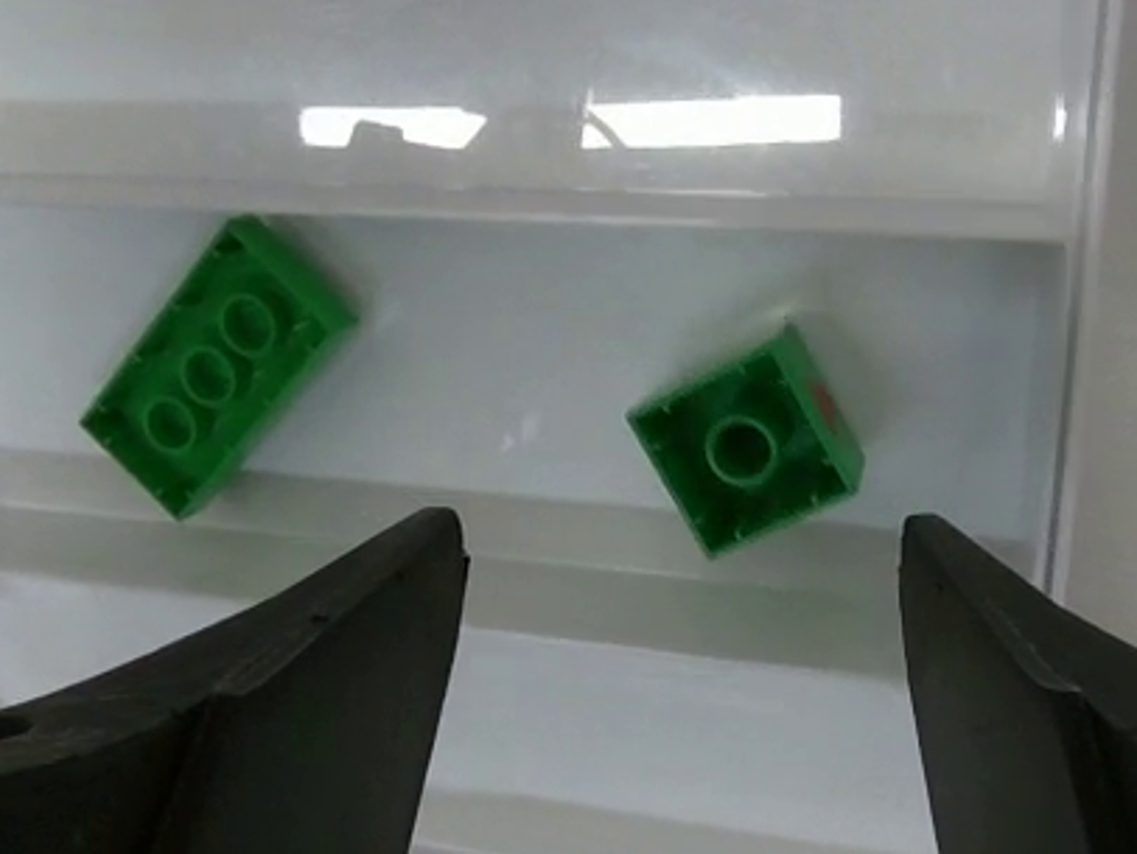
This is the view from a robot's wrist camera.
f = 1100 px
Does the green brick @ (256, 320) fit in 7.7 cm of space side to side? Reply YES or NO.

YES

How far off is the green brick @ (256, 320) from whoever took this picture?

227 mm

